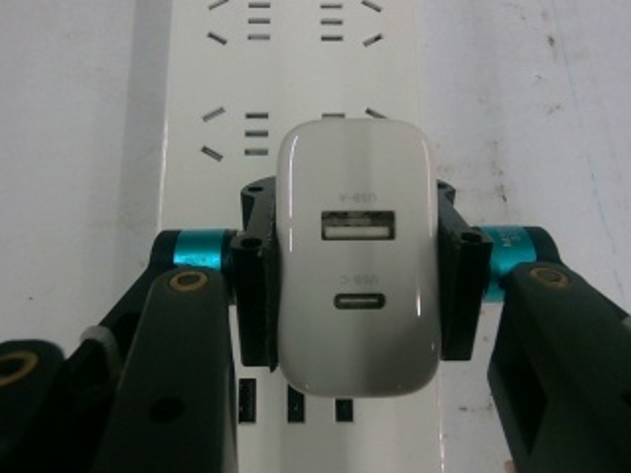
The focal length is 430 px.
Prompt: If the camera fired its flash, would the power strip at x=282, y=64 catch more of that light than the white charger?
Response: no

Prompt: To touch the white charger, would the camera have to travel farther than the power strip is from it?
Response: no

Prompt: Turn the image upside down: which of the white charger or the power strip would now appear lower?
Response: the power strip

